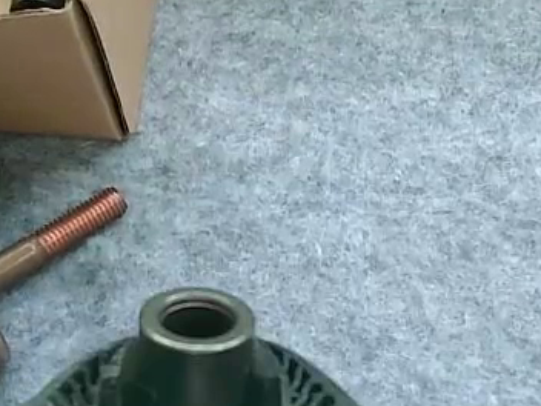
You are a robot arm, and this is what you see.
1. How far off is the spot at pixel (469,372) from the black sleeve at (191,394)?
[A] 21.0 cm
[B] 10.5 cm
B
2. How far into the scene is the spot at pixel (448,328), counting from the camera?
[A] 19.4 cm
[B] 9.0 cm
A
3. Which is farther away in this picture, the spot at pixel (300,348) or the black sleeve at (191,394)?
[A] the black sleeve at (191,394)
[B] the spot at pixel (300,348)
B
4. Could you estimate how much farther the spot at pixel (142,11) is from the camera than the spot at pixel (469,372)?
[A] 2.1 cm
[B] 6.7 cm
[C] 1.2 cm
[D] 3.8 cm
D
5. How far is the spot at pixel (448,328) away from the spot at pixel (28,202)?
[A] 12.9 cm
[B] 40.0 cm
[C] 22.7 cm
A
